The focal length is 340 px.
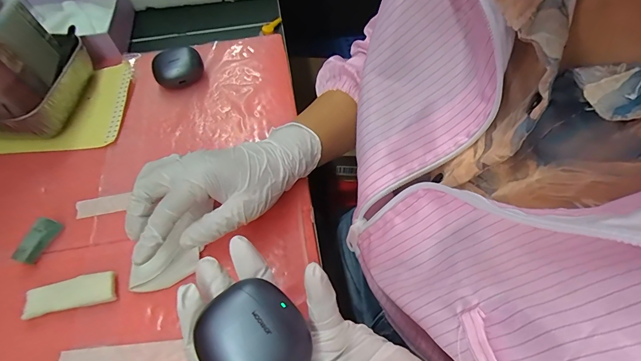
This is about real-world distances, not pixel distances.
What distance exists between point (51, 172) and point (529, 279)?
1.387ft

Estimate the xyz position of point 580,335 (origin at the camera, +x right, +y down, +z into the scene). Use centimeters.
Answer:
(9.0, 5.4, 11.9)

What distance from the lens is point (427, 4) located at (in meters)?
0.218

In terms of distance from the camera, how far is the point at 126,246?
1.003 ft

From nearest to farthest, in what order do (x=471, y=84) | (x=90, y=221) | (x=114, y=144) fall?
1. (x=471, y=84)
2. (x=90, y=221)
3. (x=114, y=144)

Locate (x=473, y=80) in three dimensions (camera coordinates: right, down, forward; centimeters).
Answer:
(9.4, -6.1, 21.0)

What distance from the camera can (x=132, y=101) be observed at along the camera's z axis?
0.391m

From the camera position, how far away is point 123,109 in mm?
386

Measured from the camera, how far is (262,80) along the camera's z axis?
416 millimetres

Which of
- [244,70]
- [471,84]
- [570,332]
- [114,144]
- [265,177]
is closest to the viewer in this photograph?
[570,332]

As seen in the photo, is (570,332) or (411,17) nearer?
(570,332)

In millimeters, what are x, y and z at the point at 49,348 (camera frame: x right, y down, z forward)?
(-210, 130, 265)

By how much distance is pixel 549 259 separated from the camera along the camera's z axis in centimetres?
14.1

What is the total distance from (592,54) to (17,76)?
0.445 metres

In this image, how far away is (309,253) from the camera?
306 millimetres

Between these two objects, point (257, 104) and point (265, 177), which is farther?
point (257, 104)

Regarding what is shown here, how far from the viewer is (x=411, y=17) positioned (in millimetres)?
223

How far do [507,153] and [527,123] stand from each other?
0.063 ft

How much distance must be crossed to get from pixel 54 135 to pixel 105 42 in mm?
142

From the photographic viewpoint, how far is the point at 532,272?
0.143 metres

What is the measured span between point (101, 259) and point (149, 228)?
9.0cm

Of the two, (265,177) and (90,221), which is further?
(90,221)

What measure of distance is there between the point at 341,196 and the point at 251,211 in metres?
0.407
